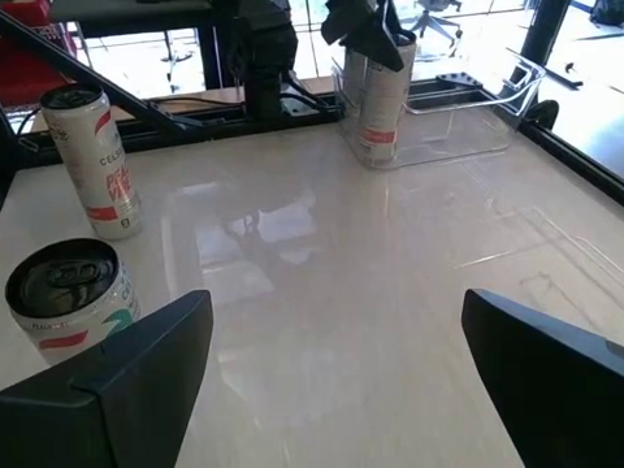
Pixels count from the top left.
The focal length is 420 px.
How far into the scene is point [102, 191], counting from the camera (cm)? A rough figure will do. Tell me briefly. Around 42cm.
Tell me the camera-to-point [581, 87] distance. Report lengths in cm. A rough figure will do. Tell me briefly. Close to 276cm.
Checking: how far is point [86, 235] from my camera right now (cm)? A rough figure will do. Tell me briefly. It's roughly 47cm from the lens.
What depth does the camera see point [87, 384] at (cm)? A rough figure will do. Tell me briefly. Close to 6cm.
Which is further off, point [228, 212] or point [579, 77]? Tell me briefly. The farther one is point [579, 77].
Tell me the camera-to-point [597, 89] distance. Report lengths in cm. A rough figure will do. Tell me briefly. 274cm, roughly.
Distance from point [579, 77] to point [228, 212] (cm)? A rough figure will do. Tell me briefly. Approximately 325cm.
